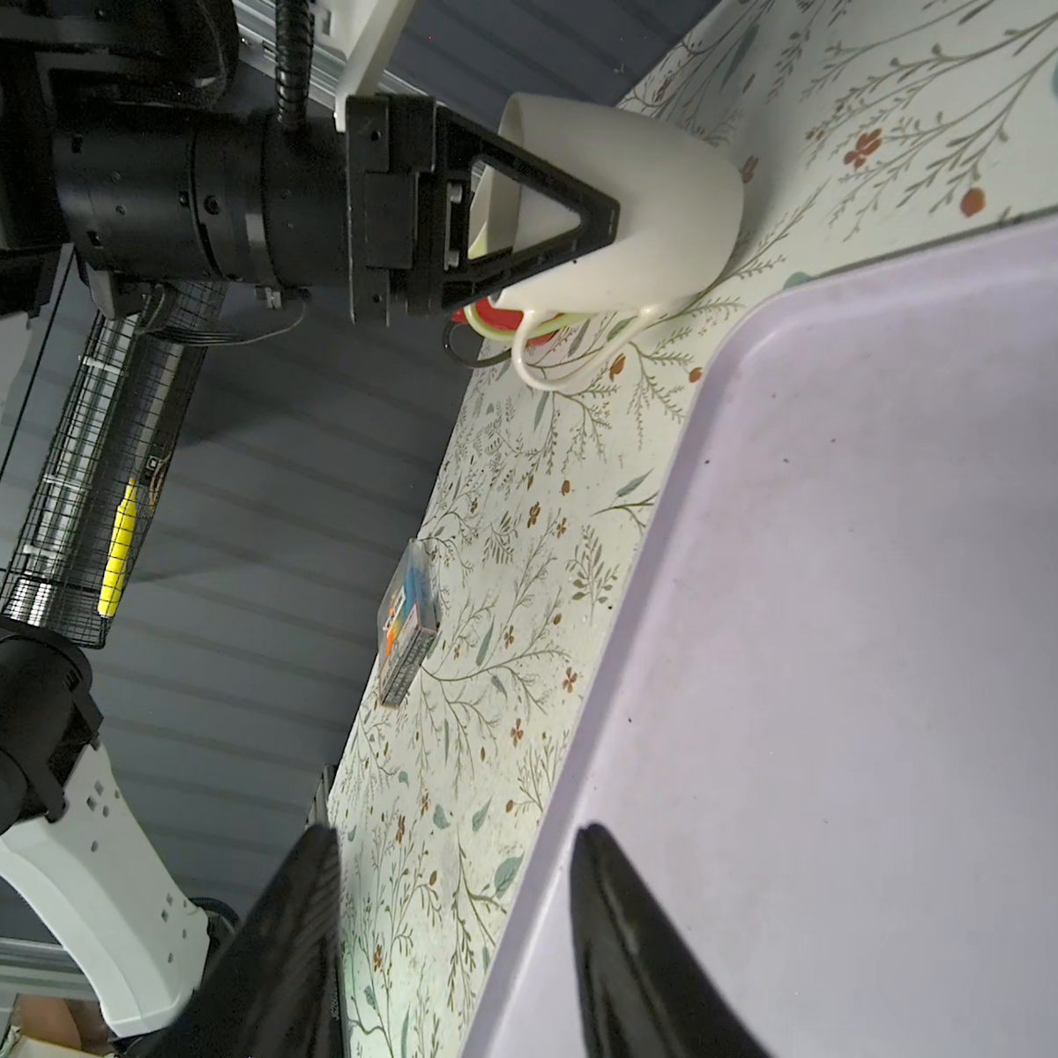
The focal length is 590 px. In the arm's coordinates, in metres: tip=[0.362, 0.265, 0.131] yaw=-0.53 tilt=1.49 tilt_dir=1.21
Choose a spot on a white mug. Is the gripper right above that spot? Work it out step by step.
White mug: pixel (676, 185)
Going straight down, the gripper lands at: (937, 976)
Error right in the image ≈ 0.089 m (measured in the arm's xy plane; from this camera angle, the point appears left of the landing spot)
Error up in the image ≈ 0.233 m
Image right, in the arm's axes = (cos(yaw), sin(yaw)) = (cos(-0.53), sin(-0.53)) = (0.863, -0.506)
Image up, in the arm's axes = (-sin(yaw), cos(yaw)) = (0.506, 0.863)
Move = error right × image right + error up × image up = 0.089 × (0.863, -0.506) + 0.233 × (0.506, 0.863) = (0.195, 0.156) m
Target = tip + move = (0.362, 0.265) + (0.195, 0.156) = (0.557, 0.421) m
Distance to move = √(0.195² + 0.156²) = 0.250 m
Lined up (within 0.02 m)? 0.250 ≥ 0.02, so no
